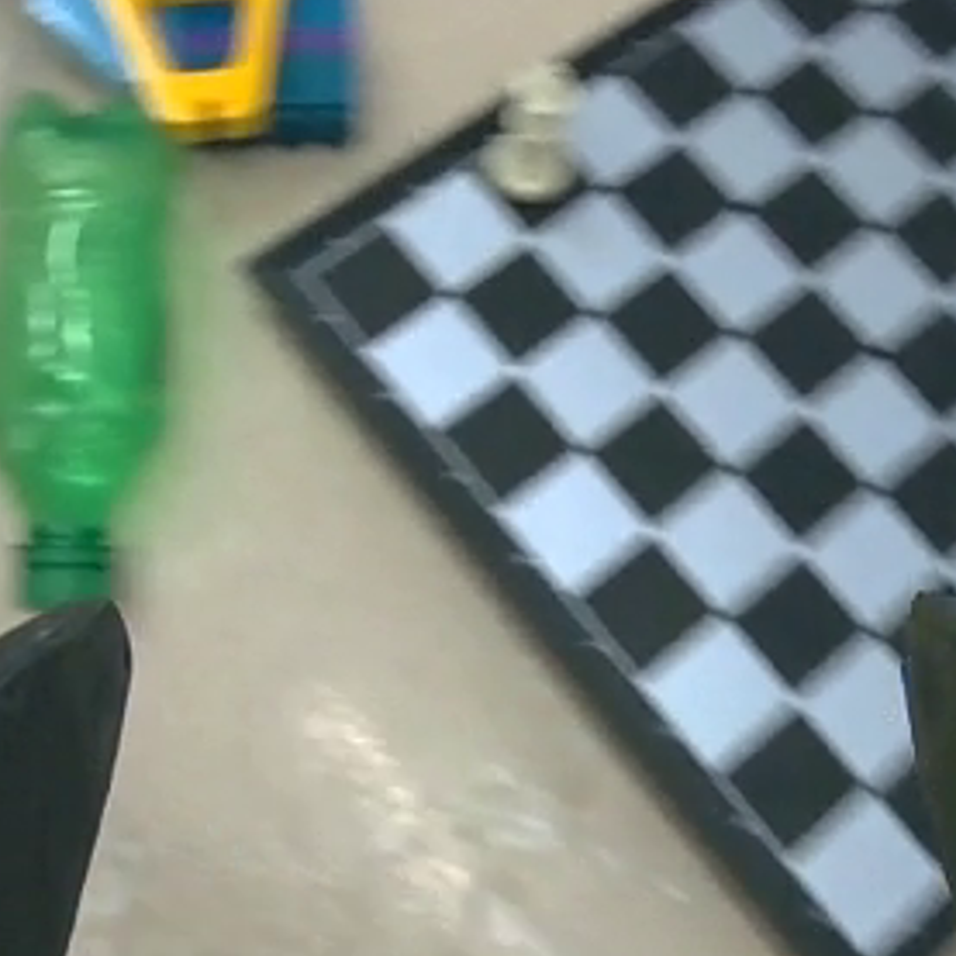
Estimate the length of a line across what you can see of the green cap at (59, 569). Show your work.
True size ≈ 2.6 cm
Edge pixels: (22, 569), (112, 569)
Size in the image = 112 − 22 = 90 px
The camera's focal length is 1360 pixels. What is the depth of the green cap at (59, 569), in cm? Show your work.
Distance from the camera = focal length × true size / size in the image = 1360 × 2.6 / 90 = 39.3 cm
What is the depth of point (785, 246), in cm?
48.5
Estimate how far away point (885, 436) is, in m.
0.465
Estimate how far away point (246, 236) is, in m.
0.484
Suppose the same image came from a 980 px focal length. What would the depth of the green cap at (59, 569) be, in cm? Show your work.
Distance from the camera = focal length × true size / size in the image = 980 × 2.6 / 90 = 28.3 cm
